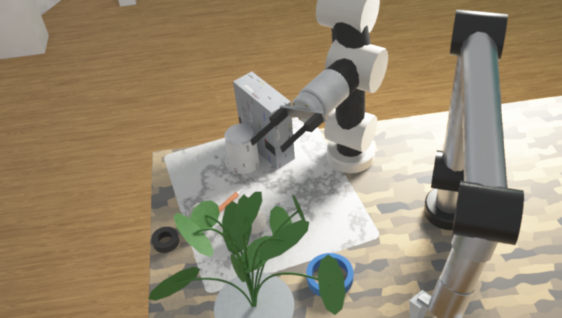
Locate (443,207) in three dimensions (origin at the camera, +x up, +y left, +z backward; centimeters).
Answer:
(-10.7, -35.7, -144.7)

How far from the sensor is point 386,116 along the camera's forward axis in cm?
294.4

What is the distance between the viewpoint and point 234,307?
1208 mm

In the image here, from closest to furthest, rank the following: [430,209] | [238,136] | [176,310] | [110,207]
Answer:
[176,310] < [430,209] < [238,136] < [110,207]

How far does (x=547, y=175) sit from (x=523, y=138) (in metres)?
0.131

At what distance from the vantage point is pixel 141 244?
99.96 inches

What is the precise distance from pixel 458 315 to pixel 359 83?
0.482 metres

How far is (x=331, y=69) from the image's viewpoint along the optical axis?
1265mm

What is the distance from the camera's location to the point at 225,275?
1.419 metres

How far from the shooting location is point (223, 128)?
2970 mm

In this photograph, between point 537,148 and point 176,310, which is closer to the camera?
point 176,310

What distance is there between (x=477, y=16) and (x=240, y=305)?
0.678 m

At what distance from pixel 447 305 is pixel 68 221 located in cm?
195.1

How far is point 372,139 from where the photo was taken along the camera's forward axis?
1.585 metres

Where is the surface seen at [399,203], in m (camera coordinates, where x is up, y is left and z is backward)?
(-0.102, -0.276, -1.527)

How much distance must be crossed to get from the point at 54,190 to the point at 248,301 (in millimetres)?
1801

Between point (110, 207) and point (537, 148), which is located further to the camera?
point (110, 207)

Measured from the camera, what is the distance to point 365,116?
1531 millimetres

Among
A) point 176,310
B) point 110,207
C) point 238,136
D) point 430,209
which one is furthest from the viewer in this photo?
point 110,207

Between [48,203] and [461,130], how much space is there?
195.6 cm

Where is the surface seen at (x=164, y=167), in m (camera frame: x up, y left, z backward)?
(-0.023, 0.294, -1.662)

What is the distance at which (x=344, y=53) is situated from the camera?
128.8 cm
